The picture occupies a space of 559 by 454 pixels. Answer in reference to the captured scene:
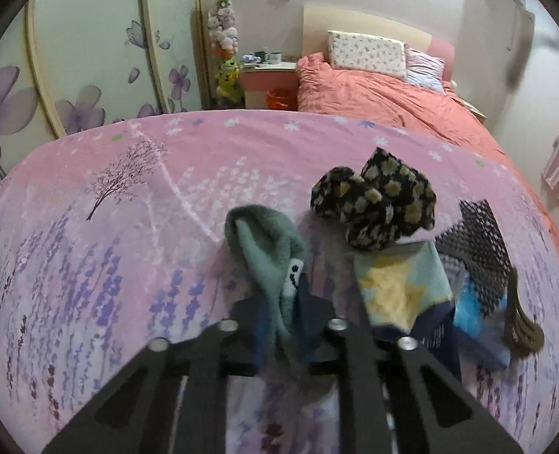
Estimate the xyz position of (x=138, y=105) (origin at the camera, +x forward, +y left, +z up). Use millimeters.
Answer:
(939, 780, 670)

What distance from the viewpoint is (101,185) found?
0.194m

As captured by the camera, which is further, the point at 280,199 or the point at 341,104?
the point at 341,104

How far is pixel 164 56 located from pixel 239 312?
1.595 metres

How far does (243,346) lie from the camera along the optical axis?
0.232ft

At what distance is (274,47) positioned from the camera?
1498mm

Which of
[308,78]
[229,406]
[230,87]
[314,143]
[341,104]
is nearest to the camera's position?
[229,406]

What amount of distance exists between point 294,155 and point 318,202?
0.086 metres

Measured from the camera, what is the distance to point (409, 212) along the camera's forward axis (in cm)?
11.2

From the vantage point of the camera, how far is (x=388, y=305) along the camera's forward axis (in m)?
0.102

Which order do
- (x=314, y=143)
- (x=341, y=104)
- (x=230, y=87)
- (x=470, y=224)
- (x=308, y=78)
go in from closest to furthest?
(x=470, y=224) → (x=314, y=143) → (x=341, y=104) → (x=308, y=78) → (x=230, y=87)

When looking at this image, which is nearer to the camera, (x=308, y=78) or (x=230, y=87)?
(x=308, y=78)

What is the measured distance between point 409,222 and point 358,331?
0.073m

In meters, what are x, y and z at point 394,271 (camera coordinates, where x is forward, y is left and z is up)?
(0.115, -0.065, -0.025)

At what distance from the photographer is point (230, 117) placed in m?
0.270

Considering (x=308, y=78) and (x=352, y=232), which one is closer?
(x=352, y=232)

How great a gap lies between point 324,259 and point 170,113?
62.08 inches

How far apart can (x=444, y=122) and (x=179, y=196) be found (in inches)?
57.15

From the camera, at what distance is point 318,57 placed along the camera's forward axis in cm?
135.5

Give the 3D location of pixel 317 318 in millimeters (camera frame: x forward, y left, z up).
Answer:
(84, -15, -37)

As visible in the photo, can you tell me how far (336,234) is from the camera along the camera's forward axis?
157 millimetres

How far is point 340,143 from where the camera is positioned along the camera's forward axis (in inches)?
9.10

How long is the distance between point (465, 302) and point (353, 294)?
74 mm
